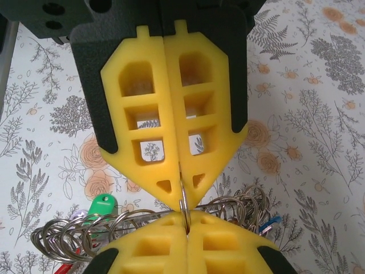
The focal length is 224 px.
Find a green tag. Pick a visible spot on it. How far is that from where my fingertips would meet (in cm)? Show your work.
Where the fingertips would meet: at (187, 221), depth: about 9.3 cm
Green tag: at (101, 206), depth: about 22.3 cm
Ahead = object depth - fingertip depth = 22.3 - 9.3 = 13.0 cm
Right of the fingertips: about -8.4 cm
Down from the fingertips: about 3.4 cm
Distance = sqrt(ahead^2 + right^2 + down^2) = sqrt(13.0^2 + (-8.4)^2 + 3.4^2) = 15.8 cm
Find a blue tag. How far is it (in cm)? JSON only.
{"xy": [273, 221], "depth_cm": 23.8}
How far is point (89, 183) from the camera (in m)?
0.242
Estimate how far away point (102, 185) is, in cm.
24.3
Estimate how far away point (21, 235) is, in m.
0.214
